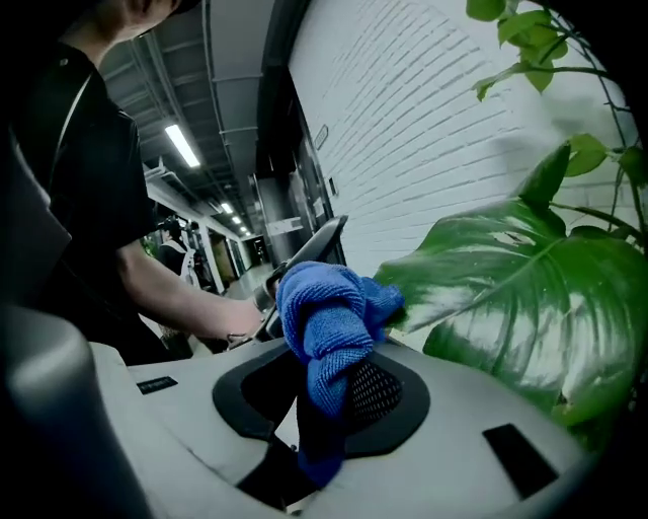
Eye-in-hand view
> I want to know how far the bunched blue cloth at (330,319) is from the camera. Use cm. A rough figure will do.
7 cm
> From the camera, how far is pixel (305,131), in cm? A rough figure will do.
136 cm
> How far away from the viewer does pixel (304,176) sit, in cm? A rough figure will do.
233 cm
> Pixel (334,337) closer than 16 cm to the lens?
yes
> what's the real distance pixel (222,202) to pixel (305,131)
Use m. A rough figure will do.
4.93 m
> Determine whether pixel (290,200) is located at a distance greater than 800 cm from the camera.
no
